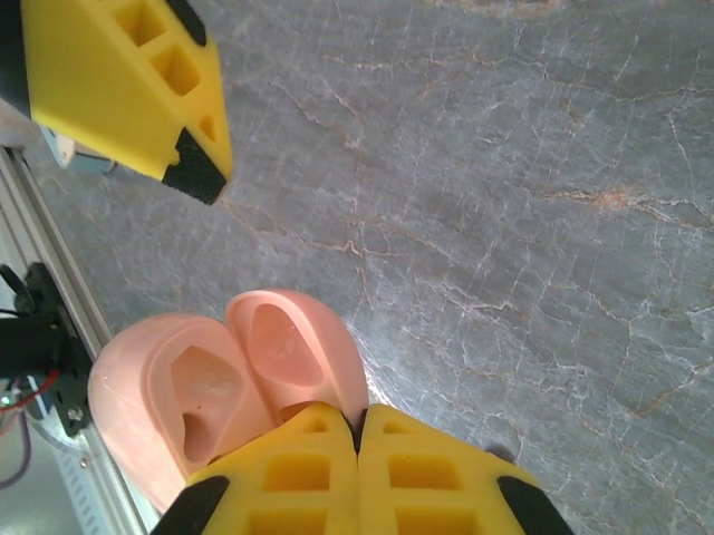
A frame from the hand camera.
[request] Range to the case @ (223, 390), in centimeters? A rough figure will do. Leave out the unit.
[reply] 8
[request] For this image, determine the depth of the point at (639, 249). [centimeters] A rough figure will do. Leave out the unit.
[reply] 20
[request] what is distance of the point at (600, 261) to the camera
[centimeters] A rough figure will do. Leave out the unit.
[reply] 21
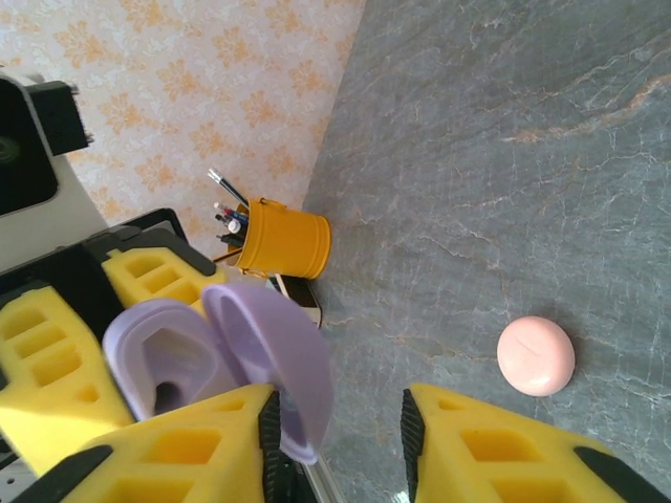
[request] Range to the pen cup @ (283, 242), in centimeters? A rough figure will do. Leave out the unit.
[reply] 52
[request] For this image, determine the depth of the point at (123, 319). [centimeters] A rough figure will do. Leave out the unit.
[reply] 9
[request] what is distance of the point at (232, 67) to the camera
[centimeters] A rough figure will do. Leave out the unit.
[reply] 63
